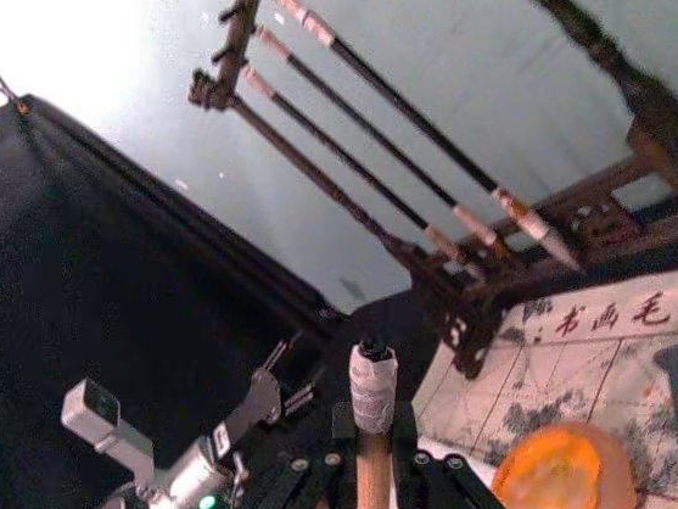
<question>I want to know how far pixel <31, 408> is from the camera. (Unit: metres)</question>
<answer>Approximately 0.865 metres.</answer>
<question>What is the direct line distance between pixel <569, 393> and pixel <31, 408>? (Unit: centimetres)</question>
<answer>Approximately 91.4 centimetres.</answer>
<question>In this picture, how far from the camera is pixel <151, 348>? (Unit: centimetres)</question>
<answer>Approximately 95.4 centimetres.</answer>
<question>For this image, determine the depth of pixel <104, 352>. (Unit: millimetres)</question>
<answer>Approximately 929 millimetres.</answer>
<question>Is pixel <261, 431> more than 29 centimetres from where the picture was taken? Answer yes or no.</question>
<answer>Yes.</answer>
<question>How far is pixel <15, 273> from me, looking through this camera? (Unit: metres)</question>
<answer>Approximately 0.933 metres.</answer>
